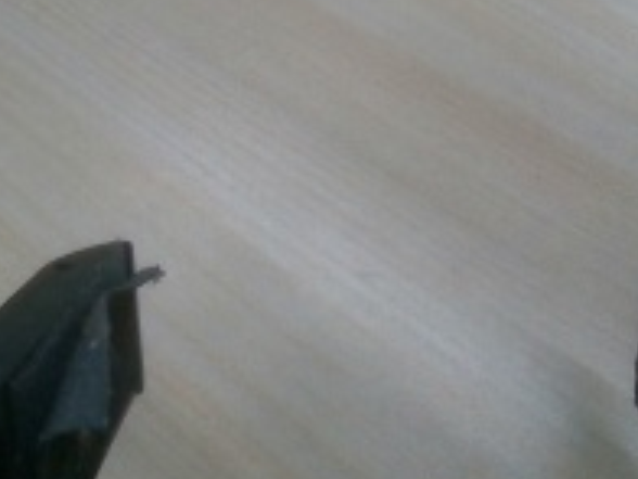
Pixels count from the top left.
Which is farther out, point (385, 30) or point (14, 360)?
Point (385, 30), I'd say.

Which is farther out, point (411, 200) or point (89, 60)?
Point (89, 60), I'd say.

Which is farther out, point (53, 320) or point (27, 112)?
Point (27, 112), I'd say.

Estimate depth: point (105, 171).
15.1 cm from the camera.

